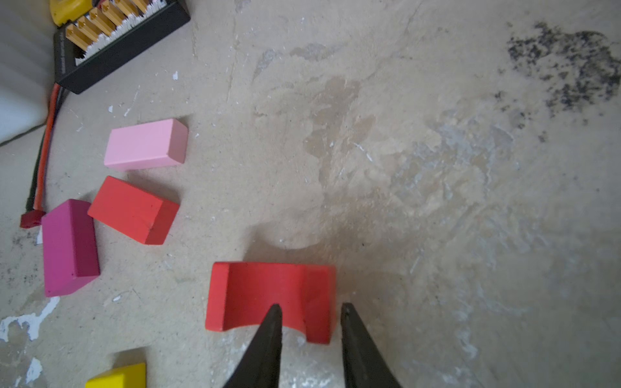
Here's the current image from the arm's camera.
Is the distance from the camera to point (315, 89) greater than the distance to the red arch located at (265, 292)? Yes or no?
Yes
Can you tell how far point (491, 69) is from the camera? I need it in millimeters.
133
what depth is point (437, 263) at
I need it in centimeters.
11.5
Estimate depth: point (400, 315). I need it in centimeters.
11.3
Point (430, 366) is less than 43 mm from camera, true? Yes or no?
No
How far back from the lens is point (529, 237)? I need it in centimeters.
10.9
